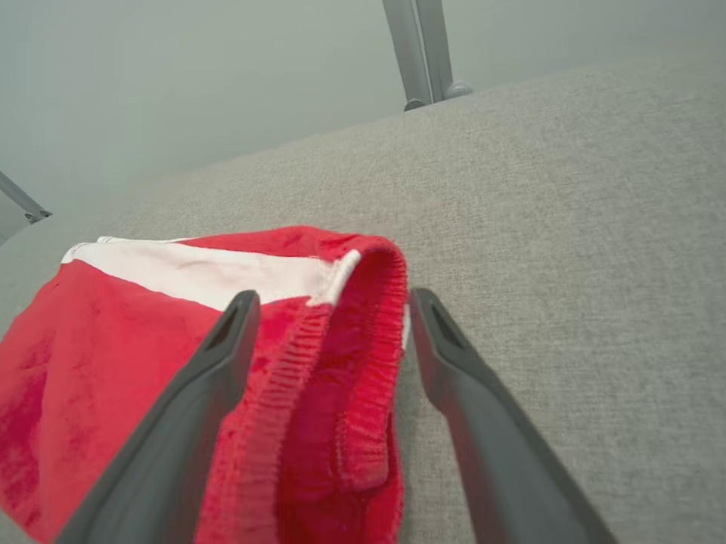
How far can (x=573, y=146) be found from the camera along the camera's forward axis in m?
0.227

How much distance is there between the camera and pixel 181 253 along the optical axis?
0.235m

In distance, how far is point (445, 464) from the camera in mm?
139

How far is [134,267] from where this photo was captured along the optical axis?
249 millimetres

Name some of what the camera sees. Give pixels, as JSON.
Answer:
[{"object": "waistband", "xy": [328, 362]}]

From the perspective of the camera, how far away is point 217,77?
0.602m

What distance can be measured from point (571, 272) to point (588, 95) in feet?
0.526

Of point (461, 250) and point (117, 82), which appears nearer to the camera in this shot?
point (461, 250)

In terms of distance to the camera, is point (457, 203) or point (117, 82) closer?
point (457, 203)

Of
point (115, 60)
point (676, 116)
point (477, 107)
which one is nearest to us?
point (676, 116)

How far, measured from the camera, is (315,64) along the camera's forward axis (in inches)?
22.62

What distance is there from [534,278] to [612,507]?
0.292ft

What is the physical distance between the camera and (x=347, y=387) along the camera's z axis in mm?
136

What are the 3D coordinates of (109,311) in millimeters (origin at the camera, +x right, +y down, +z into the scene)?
(-169, 27, 231)

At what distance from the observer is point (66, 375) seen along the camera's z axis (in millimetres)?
191

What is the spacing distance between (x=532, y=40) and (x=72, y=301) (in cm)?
62.5

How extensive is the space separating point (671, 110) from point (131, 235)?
1.343 feet

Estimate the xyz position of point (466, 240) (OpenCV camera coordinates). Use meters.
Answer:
(0.053, -0.016, 0.201)
